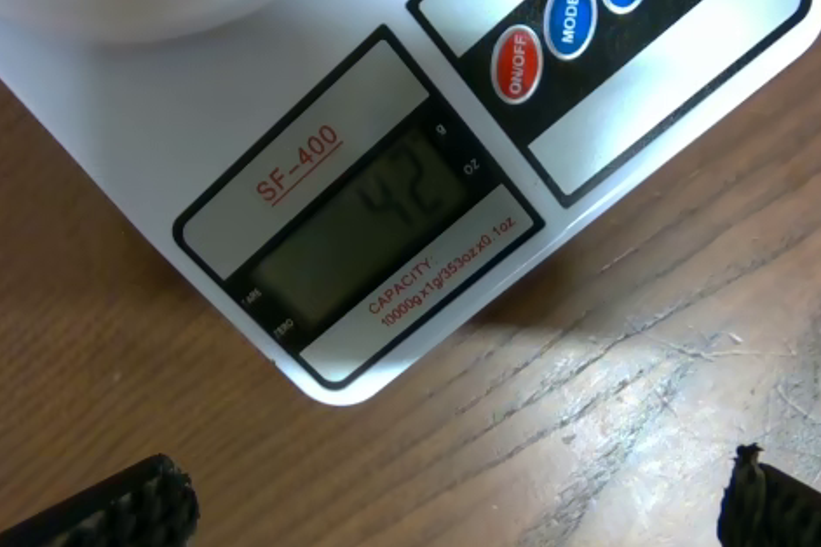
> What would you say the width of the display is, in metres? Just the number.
0.022
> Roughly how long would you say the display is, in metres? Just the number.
0.050
